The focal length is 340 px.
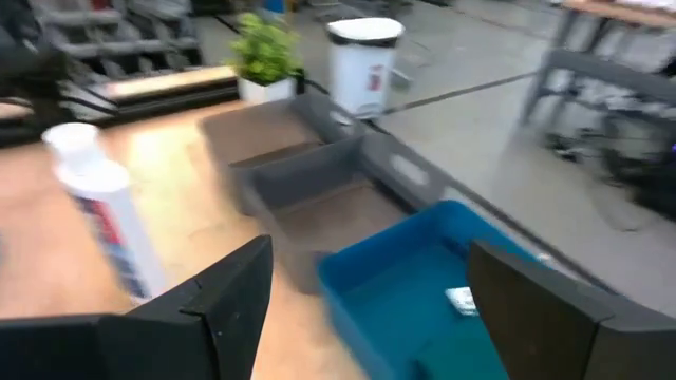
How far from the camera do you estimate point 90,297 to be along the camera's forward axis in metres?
0.334

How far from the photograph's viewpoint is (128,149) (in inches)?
20.81

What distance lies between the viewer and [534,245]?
1574mm

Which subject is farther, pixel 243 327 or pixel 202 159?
pixel 202 159

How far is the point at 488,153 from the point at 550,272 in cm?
231.4

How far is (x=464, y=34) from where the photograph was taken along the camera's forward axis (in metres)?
4.239

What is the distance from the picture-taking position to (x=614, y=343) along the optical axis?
0.185 feet

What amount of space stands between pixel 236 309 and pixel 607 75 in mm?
2813

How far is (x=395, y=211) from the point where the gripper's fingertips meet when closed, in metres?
0.345

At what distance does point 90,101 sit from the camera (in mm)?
568

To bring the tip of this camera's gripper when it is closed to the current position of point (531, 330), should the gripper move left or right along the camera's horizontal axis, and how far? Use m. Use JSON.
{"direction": "right", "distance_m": 0.032}

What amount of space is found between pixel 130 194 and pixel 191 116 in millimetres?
400

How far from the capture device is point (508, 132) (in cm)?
243.9

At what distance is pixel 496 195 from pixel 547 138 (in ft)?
2.974

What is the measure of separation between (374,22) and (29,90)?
199.6 cm

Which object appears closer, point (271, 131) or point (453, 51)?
point (271, 131)

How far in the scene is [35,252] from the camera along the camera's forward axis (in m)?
0.369

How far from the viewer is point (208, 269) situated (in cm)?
8.0

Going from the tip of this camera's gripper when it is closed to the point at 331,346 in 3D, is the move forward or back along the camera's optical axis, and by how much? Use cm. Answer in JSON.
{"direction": "forward", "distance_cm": 20.3}

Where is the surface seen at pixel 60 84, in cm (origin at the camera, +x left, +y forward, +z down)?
(42.5, 51.5, -16.3)

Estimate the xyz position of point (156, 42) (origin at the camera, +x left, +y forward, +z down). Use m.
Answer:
(1.033, 1.918, -0.845)

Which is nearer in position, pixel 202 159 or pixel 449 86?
pixel 202 159

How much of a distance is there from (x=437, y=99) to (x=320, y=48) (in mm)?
1410

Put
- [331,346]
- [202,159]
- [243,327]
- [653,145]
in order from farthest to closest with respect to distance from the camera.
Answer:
[653,145] > [202,159] > [331,346] > [243,327]

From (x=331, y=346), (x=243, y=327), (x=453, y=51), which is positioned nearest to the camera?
(x=243, y=327)

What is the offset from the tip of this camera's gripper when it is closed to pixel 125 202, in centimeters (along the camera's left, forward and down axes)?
(17.2, 14.6, -1.1)

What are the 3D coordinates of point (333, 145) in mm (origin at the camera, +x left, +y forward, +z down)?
(7, 423, -58)
